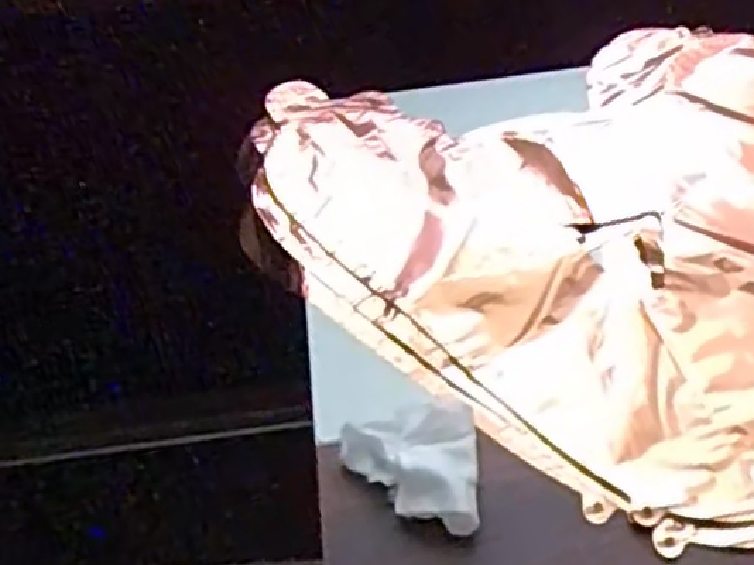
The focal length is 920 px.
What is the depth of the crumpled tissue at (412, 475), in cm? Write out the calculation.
Endpoints: (341, 462), (478, 463)
Physical size ≈ 6.7 cm
Apparent size = √((478 − 341)² + (463 − 462)²) = 137 px
Distance = focal length × physical size ÷ apparent size = 920 × 6.7 ÷ 137 = 45.0 cm
